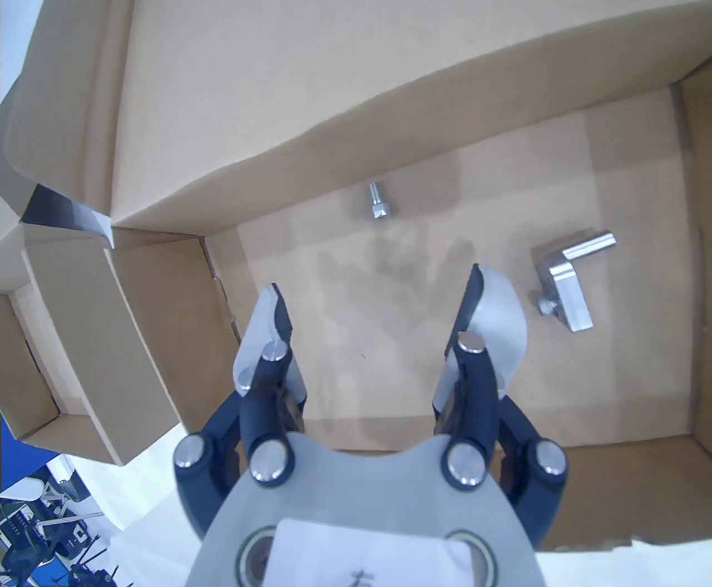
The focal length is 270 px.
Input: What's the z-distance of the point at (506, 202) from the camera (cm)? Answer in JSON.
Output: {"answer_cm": 14.6}
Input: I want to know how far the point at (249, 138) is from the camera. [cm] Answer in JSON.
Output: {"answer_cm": 11.1}
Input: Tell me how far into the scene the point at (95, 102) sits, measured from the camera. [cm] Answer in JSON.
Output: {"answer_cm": 14.1}
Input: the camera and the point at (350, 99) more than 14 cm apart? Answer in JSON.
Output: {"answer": false}
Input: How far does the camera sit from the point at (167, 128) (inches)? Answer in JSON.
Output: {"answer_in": 5.2}
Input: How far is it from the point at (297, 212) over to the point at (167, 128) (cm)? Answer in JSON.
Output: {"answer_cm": 8.3}
